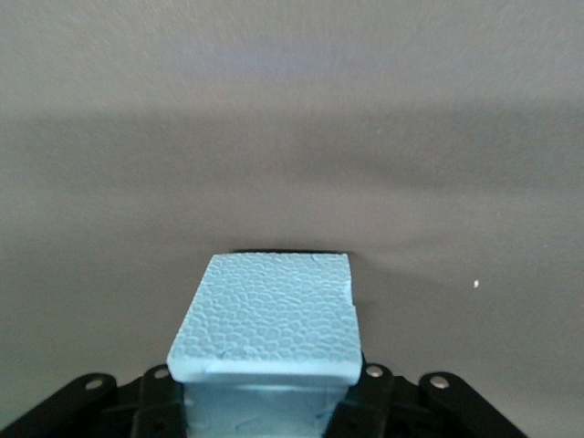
Does the camera see point x=316, y=59 at a greater distance than point x=140, y=263? Reply YES or NO. -> NO.
How far is the blue block @ x=270, y=319 from me, looking through this camera? No need to be exact. -> 12 centimeters.
Looking at this photo, what's the depth of point x=172, y=78? No need to be exact. -> 13 centimeters.
